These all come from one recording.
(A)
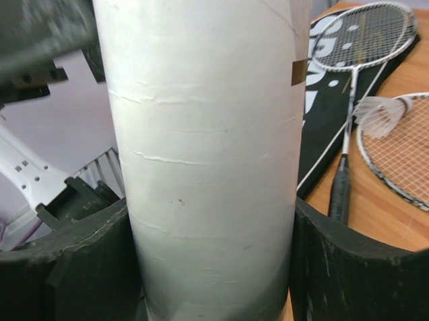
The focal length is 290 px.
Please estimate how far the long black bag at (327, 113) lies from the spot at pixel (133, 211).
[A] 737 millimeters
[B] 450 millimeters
B
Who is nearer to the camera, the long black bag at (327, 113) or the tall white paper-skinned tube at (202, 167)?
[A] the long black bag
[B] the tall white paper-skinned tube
B
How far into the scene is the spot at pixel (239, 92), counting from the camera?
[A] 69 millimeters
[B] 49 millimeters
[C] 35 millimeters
A
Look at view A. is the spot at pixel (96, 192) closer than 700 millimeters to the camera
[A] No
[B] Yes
B
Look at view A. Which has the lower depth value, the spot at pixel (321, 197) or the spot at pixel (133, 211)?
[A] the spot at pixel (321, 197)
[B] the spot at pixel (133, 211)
B
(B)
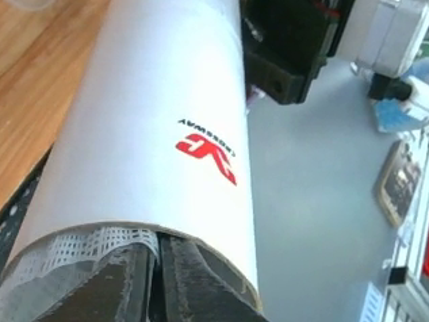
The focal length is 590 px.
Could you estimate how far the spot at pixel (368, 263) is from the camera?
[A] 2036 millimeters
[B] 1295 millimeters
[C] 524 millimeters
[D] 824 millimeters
D
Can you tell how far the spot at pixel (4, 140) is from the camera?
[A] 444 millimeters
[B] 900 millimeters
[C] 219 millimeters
A
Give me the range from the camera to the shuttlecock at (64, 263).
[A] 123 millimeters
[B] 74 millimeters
A
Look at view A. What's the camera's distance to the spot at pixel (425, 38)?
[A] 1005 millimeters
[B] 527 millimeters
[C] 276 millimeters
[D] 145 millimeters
B
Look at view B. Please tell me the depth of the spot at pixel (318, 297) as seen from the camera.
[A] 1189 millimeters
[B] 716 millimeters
B
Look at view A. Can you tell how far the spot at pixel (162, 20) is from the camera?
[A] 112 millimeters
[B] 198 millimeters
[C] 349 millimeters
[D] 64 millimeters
D
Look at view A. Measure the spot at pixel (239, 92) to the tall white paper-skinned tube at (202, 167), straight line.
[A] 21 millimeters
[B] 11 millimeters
A
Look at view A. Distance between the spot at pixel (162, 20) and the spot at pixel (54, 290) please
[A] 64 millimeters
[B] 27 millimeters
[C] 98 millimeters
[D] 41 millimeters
A
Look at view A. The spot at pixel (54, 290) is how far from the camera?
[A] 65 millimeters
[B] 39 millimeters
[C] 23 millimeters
A
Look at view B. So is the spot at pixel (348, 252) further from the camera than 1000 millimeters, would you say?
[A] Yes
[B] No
B
